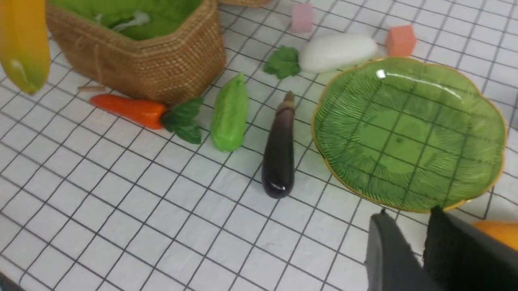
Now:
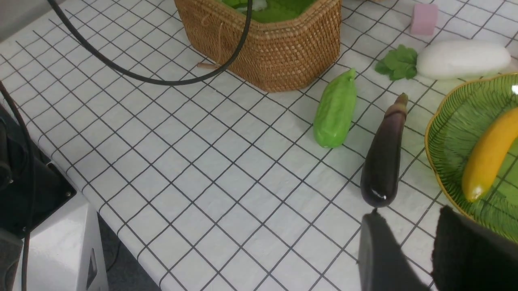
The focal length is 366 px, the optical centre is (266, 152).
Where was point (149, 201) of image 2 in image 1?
[49, 242]
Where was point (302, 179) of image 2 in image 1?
[207, 187]
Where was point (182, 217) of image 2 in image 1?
[87, 251]
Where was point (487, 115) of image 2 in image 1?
[363, 99]
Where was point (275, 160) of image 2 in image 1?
[178, 173]
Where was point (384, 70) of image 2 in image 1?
[271, 71]
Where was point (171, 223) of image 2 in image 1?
[77, 260]
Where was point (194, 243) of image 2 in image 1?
[104, 274]
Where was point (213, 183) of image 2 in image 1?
[115, 209]
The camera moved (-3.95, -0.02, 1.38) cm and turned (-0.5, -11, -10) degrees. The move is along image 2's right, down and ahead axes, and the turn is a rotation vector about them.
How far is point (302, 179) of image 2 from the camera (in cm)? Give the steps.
Match in image 1: (207, 187)
Lens distortion: small
With the camera's turn undone = (207, 187) rotated by (0.5, 11, 10) degrees = (273, 179)
Shift in x = 273 − 302 = -29 px
Pixels from centre = 273 − 266 = 7 px
Depth = (focal length × move right − pixels from centre × move ahead) ÷ shift = (366 × (-3.95) − 7 × 1.38) ÷ (-29) = (-1445.7 − 9.66) ÷ (-29) = -1455.36 ÷ (-29) = 50.2 cm
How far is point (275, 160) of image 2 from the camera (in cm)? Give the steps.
Match in image 1: (178, 173)
Lens distortion: small
With the camera's turn undone = (178, 173) rotated by (0.5, 11, 10) degrees = (248, 160)
Shift in x = 248 − 275 = -27 px
Pixels from centre = 248 − 266 = -18 px
Depth = (focal length × move right − pixels from centre × move ahead) ÷ shift = (366 × (-3.95) − (-18) × 1.38) ÷ (-27) = (-1445.7 − (-24.84)) ÷ (-27) = -1420.86 ÷ (-27) = 52.6 cm
